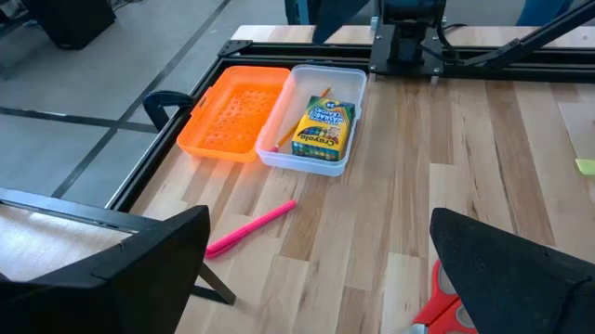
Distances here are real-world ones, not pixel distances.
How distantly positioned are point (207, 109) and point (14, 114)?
2754 mm

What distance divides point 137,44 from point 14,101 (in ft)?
3.576

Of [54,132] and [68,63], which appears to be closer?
[54,132]

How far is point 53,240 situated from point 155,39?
3.162m

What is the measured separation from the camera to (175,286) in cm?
8.2

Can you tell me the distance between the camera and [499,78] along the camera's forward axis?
1.681 feet

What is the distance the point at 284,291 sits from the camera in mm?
340

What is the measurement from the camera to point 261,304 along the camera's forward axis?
13.18 inches

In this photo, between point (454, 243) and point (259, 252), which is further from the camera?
point (259, 252)

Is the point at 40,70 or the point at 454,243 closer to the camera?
the point at 454,243

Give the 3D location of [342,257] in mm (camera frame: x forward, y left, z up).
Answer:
(356, -51, -103)

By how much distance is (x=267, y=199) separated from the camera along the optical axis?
1.383 feet

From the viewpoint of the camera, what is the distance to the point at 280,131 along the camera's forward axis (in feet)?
1.624

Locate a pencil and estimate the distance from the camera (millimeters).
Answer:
[302, 118], 466 millimeters

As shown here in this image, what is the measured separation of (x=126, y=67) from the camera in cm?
259.3

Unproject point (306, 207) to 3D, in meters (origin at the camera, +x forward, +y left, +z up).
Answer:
(0.406, -0.009, -0.050)

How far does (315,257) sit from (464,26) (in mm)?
577

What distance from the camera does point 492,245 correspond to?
7.8 cm
